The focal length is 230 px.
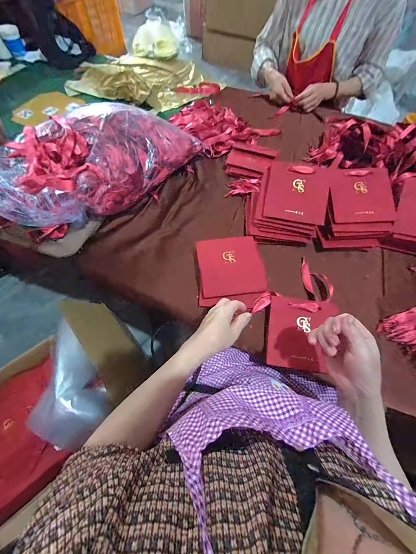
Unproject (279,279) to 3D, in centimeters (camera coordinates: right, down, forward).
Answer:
(21.7, 0.7, 70.2)

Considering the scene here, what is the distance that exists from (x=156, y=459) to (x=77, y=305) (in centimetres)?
54.9

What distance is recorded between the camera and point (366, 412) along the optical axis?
32.9 cm

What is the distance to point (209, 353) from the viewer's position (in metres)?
0.365

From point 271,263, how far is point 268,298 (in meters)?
0.236

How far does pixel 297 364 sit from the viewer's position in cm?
45.1

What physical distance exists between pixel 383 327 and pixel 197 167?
2.140ft

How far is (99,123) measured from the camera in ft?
1.792

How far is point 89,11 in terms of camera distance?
66.84 inches

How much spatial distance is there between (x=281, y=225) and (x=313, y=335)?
284 mm

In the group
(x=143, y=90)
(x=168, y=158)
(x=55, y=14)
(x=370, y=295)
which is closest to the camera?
(x=370, y=295)

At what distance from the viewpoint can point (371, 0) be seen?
0.734 m

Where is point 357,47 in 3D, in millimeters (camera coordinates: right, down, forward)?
(526, -809, 811)

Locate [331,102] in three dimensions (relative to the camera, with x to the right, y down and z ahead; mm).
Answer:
(497, -704, 930)

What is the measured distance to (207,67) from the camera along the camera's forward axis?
7.186ft

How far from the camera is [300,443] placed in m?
0.244

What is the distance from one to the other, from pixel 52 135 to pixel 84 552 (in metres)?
0.690

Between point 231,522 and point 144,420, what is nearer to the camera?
point 231,522

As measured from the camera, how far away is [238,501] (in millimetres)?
170

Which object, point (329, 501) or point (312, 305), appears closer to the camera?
point (329, 501)

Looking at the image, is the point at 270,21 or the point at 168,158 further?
the point at 270,21

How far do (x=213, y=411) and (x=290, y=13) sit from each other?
1.282m

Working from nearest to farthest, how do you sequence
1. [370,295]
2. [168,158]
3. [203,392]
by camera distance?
[203,392] → [370,295] → [168,158]
